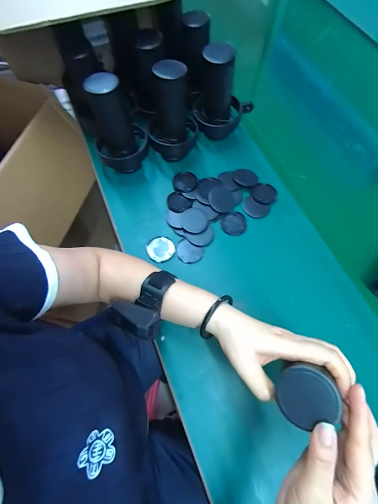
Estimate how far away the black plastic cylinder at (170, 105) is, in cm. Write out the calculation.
Edge pixels: (173, 59), (173, 162)
True span ≈ 18.6 cm
Apparent span = 162 − 59 = 103 px
Focal length ≈ 240 px
Depth = focal length × true span / apparent span = 240 × 18.6 / 103 = 43.3 cm
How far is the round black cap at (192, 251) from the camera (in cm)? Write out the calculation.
Edge pixels: (177, 245), (202, 259)
True span ≈ 5.0 cm
Apparent span = √((202 − 177)² + (259 − 245)²) = 29 px
Depth = focal length × true span / apparent span = 240 × 5.0 / 29 = 41.4 cm
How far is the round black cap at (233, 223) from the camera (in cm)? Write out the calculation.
Edge pixels: (219, 223), (247, 223)
True span ≈ 5.1 cm
Apparent span = 247 − 219 = 28 px
Depth = focal length × true span / apparent span = 240 × 5.1 / 28 = 43.7 cm
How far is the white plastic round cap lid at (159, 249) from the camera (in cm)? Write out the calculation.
Edge pixels: (146, 249), (175, 249)
True span ≈ 5.3 cm
Apparent span = 175 − 146 = 29 px
Depth = focal length × true span / apparent span = 240 × 5.3 / 29 = 43.9 cm
